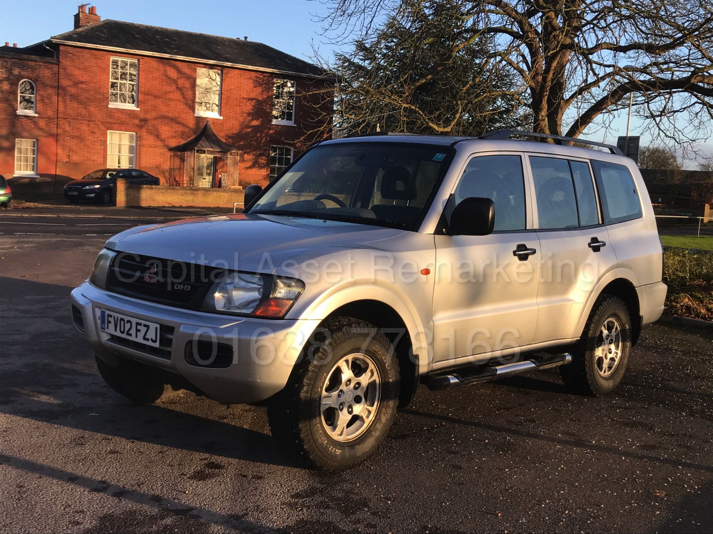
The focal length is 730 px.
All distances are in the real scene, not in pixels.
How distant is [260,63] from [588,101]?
86.4 ft

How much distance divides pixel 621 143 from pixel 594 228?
11.6 meters

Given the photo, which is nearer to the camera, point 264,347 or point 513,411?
point 264,347

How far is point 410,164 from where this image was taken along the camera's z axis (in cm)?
508

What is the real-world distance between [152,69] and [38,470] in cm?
3562

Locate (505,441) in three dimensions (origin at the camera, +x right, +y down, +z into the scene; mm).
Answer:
(1002, 1172, 4895)

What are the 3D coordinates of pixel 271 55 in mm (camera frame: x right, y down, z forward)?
(-4854, -12065, 41469)

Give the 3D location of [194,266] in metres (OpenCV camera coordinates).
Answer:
(-0.91, 0.00, 4.06)

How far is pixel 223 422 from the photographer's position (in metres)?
4.98

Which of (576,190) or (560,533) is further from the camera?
(576,190)

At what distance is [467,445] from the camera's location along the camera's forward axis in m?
4.75

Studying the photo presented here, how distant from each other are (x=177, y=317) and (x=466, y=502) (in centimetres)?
184

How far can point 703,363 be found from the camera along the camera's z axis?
772cm

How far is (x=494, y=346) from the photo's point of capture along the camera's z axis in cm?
507

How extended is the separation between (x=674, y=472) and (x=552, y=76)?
43.3 ft

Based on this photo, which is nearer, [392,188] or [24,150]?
[392,188]

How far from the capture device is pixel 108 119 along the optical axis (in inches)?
1419

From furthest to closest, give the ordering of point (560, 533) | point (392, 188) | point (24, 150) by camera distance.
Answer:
1. point (24, 150)
2. point (392, 188)
3. point (560, 533)

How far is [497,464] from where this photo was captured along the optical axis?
175 inches

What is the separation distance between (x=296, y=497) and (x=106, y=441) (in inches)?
55.0

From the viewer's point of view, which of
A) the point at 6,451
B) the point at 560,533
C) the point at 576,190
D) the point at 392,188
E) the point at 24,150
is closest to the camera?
the point at 560,533

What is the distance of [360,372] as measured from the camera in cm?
429

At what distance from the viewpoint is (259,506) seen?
3678 millimetres
